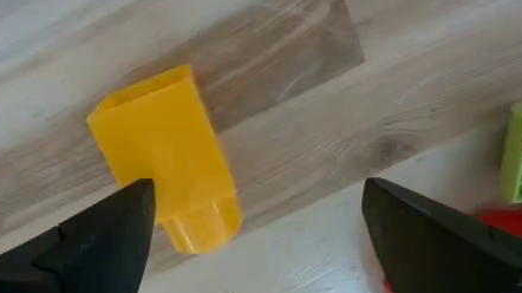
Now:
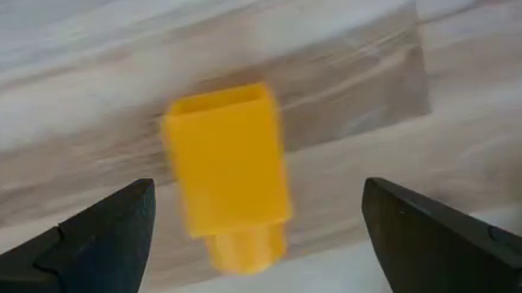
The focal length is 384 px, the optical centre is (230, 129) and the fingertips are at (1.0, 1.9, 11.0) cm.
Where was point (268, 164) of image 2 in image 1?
[205, 143]
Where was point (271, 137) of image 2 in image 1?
[201, 117]
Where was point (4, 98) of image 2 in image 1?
out of view
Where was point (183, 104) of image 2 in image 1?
[112, 99]
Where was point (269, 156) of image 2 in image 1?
[203, 135]
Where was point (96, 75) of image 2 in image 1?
[21, 85]
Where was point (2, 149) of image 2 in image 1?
out of view
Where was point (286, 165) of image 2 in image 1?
[223, 141]
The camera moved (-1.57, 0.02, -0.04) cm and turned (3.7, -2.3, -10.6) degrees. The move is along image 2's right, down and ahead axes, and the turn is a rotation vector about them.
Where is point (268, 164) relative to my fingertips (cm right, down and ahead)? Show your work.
Match in image 1: (205, 143)
Lens distortion: small
With the camera's turn undone = (205, 143) rotated by (-3.7, 2.3, 10.6) degrees = (216, 164)
Shift in x = 216 − 268 = -52 px
Pixels from centre = 216 − 230 = -14 px
Depth = (focal length × move right − pixels from centre × move ahead) / shift = (384 × (-1.57) − (-14) × (-0.04)) / (-52) = (-602.88 − 0.56) / (-52) = -603.44 / (-52) = 11.6 cm
Right of the camera = (x − centre x) × depth / focal length = (268 − 230) × 11.6 / 384 = 1.1 cm
Down from the camera = (y − centre y) × depth / focal length = (164 − 129) × 11.6 / 384 = 1.1 cm
Offset = (right, down, depth) − fingertips = (1.1, 1.1, 11.6) − (1.0, 1.9, 11.0) = (0.1, -0.8, 0.6) cm
Between the fingers? maybe
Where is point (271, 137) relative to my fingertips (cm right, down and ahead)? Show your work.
Match in image 1: (201, 117)
Lens distortion: small
With the camera's turn undone = (201, 117) rotated by (-3.7, 2.3, 10.6) degrees = (217, 138)
Shift in x = 217 − 271 = -54 px
Pixels from centre = 217 − 230 = -13 px
Depth = (focal length × move right − pixels from centre × move ahead) / shift = (384 × (-1.57) − (-13) × (-0.04)) / (-54) = (-602.88 − 0.52) / (-54) = -603.4 / (-54) = 11.2 cm
Right of the camera = (x − centre x) × depth / focal length = (271 − 230) × 11.2 / 384 = 1.2 cm
Down from the camera = (y − centre y) × depth / focal length = (137 − 129) × 11.2 / 384 = 0.2 cm
Offset = (right, down, depth) − fingertips = (1.2, 0.2, 11.2) − (1.0, 1.9, 11.0) = (0.2, -1.7, 0.2) cm
Between the fingers? maybe
